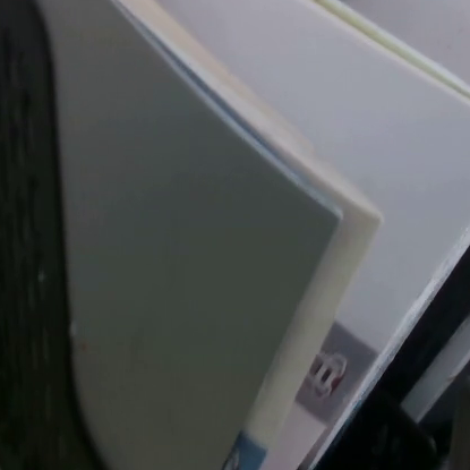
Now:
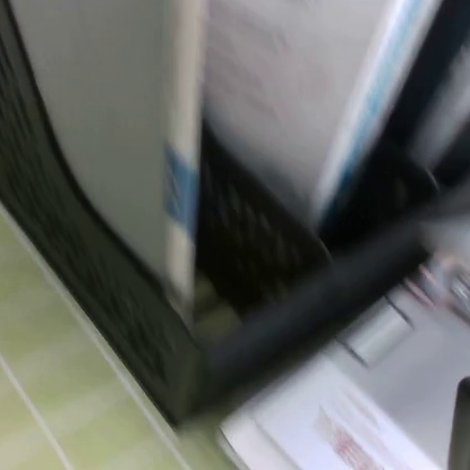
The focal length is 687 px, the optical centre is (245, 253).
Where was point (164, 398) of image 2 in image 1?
out of view
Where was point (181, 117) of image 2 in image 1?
[272, 412]
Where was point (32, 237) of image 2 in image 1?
[0, 461]
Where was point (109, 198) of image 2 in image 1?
[127, 448]
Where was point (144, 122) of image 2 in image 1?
[214, 401]
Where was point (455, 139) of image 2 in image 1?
[446, 396]
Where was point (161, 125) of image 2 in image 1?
[239, 410]
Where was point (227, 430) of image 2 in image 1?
out of view
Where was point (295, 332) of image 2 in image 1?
out of view
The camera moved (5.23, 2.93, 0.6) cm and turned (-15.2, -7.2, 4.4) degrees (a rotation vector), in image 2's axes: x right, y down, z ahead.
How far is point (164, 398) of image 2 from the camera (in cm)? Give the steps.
Same point in image 1: out of view, so can't triangulate
Depth by eye ≈ 38.5 cm
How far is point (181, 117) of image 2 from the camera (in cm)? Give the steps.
Same point in image 1: (272, 412)
Lens distortion: small
With the camera's turn undone = (272, 412) rotated by (15.2, 7.2, -4.4) degrees = (363, 222)
Parallax in x = 363 - 181 = 182 px
Pixels from centre = 363 - 245 = 118 px
Depth = (focal length · move right - pixels from centre · move ahead) / parallax = (687 · 5.23 - 118 · 0.6) / 182 = (3593.01 - 70.8) / 182 = 3522.21 / 182 = 19.4 cm
